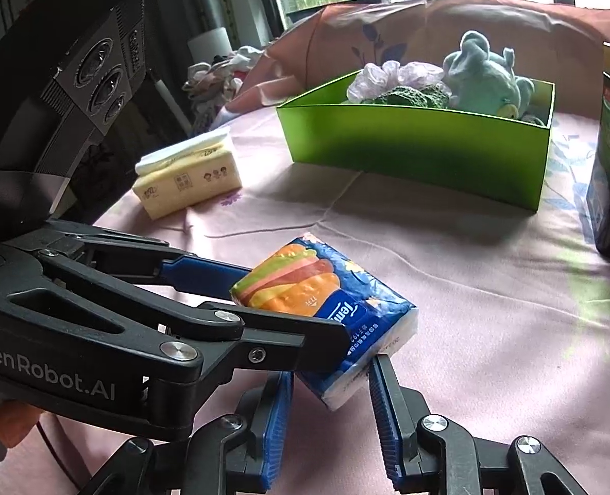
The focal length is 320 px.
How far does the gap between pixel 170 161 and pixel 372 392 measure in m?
0.336

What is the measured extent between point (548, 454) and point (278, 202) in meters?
0.286

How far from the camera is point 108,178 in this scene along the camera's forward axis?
201.1 cm

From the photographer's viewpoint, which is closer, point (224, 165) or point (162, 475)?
point (162, 475)

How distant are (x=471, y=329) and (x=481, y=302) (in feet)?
0.065

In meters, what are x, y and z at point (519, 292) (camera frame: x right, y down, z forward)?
(0.124, 0.023, 0.153)

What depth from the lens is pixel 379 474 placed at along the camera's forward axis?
10.2 centimetres

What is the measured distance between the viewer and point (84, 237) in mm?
113

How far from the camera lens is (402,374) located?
138 millimetres

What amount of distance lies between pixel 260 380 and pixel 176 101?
1545 millimetres

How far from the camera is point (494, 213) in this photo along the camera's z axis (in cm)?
21.2

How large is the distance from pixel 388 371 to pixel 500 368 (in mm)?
70

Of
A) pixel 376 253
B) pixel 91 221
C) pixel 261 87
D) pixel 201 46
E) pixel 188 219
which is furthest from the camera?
pixel 91 221

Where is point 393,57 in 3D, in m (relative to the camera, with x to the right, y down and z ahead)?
(0.165, -0.384, 0.535)

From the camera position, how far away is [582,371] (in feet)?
0.333

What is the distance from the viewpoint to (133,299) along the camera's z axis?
0.071 metres

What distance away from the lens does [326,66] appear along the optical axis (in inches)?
24.63

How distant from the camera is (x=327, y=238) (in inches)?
9.37

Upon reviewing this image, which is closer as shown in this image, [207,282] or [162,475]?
[162,475]

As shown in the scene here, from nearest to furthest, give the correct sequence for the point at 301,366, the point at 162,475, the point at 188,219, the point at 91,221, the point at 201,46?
the point at 162,475 < the point at 301,366 < the point at 188,219 < the point at 201,46 < the point at 91,221

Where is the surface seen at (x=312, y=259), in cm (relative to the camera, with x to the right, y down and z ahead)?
(0.3, 0.6, 14.6)

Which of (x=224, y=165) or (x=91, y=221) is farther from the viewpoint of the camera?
(x=91, y=221)

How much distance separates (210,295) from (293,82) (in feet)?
2.056
